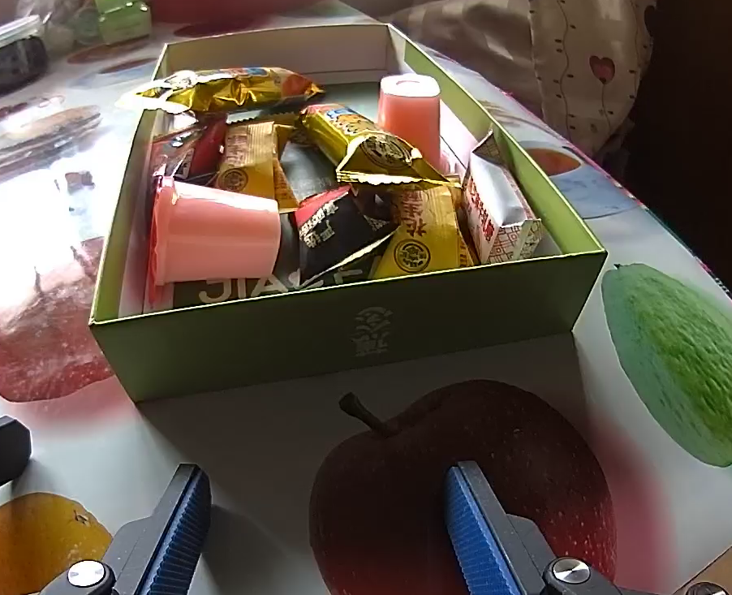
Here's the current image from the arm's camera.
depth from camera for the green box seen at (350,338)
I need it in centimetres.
13.9 cm.
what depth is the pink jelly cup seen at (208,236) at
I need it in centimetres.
Roughly 14.9 cm from the viewpoint.
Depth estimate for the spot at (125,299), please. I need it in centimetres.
13.9 cm from the camera.
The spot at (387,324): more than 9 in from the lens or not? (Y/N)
N
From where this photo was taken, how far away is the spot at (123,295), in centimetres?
It's 13.9 cm away.
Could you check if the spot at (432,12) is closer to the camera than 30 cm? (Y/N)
N
